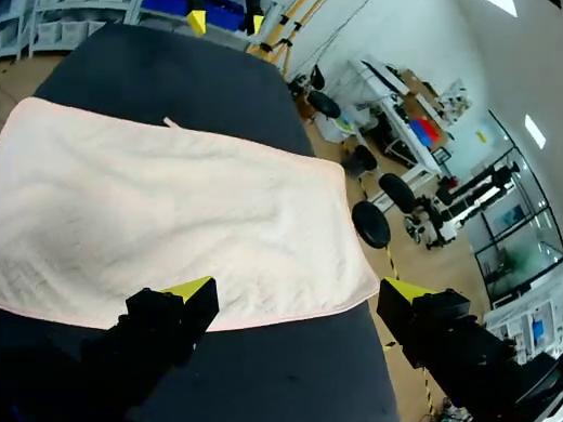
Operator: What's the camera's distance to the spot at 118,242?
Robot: Approx. 22.7 centimetres
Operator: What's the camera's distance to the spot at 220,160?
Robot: Approx. 38.3 centimetres
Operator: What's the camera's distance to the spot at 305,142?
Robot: Approx. 55.4 centimetres
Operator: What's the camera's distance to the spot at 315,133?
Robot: Approx. 208.4 centimetres
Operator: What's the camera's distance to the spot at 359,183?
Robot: Approx. 203.0 centimetres
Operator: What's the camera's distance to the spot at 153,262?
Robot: Approx. 24.0 centimetres
